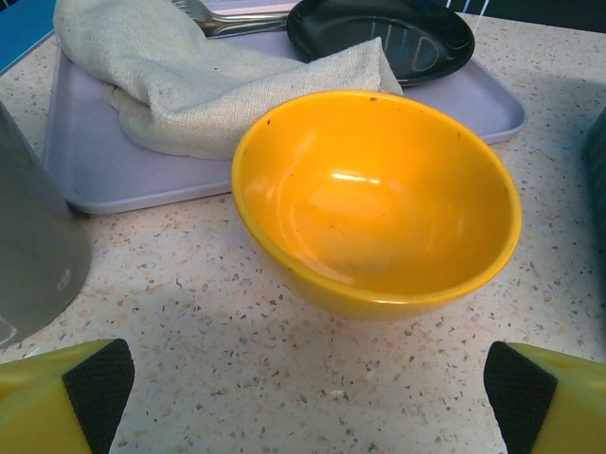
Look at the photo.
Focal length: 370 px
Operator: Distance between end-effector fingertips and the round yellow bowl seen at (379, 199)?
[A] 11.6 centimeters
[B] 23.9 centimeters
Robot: [A]
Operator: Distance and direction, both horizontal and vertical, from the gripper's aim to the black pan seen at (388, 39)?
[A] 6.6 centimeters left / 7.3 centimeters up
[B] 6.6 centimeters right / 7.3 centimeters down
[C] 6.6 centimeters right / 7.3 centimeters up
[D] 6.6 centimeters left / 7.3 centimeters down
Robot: [C]
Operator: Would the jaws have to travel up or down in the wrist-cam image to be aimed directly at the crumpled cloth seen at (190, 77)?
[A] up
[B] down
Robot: [A]
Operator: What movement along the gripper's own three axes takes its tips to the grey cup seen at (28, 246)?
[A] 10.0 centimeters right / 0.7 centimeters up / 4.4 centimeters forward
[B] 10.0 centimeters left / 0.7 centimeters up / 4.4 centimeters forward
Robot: [B]
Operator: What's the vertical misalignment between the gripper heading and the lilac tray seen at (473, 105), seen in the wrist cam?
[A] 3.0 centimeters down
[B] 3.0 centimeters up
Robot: [B]
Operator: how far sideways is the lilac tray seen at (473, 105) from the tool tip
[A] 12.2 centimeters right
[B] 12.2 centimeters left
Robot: [A]
